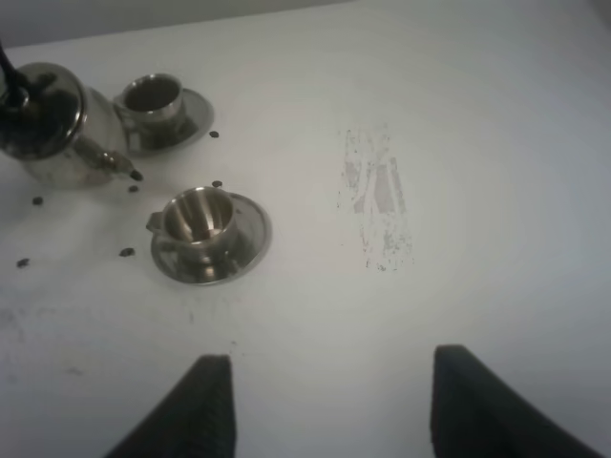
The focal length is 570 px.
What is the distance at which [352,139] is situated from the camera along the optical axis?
53.0 cm

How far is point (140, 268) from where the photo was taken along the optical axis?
46.3cm

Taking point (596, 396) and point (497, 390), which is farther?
point (596, 396)

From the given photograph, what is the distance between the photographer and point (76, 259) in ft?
1.566

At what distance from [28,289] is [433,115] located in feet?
1.251

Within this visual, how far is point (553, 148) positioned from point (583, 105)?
0.211ft

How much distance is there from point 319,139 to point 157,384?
0.863ft

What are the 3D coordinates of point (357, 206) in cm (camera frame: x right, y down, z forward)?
(4.5, -2.2, 47.8)

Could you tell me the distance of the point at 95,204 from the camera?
1.693ft

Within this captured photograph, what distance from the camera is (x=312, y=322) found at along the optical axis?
0.412m

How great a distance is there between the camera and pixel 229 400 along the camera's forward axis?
112 millimetres

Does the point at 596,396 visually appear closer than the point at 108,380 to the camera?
Yes

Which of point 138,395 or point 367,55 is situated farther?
point 367,55

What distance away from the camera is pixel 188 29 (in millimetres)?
688

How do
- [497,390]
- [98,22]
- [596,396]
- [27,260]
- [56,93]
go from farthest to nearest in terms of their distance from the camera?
[98,22] → [27,260] → [56,93] → [596,396] → [497,390]

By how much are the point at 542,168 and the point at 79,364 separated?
0.391 meters

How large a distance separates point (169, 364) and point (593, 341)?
0.284m

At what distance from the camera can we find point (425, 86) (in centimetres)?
56.6

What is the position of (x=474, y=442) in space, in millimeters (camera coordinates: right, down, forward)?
(28, 34, 94)

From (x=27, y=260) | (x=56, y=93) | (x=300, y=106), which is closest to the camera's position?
(x=56, y=93)

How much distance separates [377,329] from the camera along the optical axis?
40.2 centimetres

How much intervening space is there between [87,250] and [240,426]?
0.687 ft

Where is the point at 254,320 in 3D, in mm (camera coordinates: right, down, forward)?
(-36, 64, 419)
